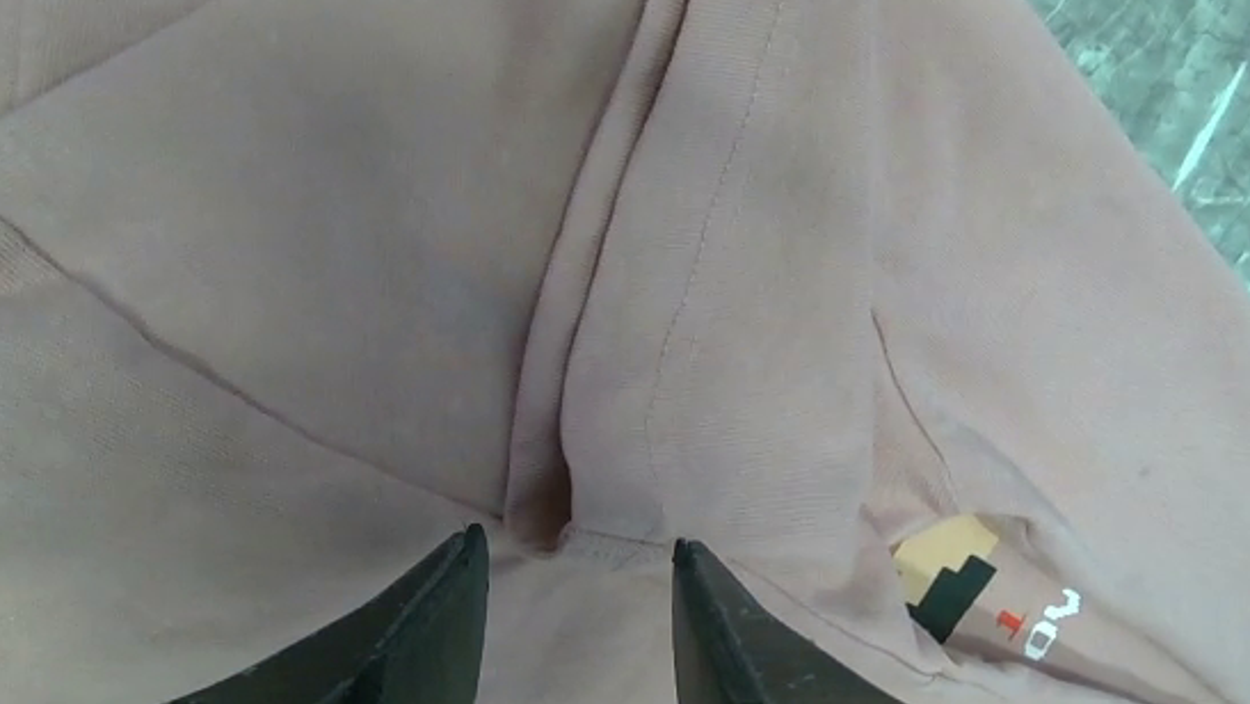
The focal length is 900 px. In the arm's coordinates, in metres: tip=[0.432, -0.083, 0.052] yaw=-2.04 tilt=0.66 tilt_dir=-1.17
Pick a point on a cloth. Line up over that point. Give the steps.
Cloth: at (334, 227)
Going straight down, the gripper lands at: (522, 494)
Error right in the picture ≈ -0.030 m
Error up in the picture ≈ 0.052 m
Picture right, in the arm's axes = (cos(yaw), sin(yaw)) = (cos(-2.04), sin(-2.04)) = (-0.452, -0.892)
Picture up, in the arm's axes = (-sin(yaw), cos(yaw)) = (0.892, -0.452)
Move = error right × picture right + error up × picture up = -0.030 × (-0.452, -0.892) + 0.052 × (0.892, -0.452) = (0.060, 0.003) m
Goal = tip + move = (0.432, -0.083) + (0.060, 0.003) = (0.492, -0.080) m
Length of the move = √(0.060² + 0.003²) = 0.060 m
Lined up already (within 0.02 m)? 0.060 ≥ 0.02, so no
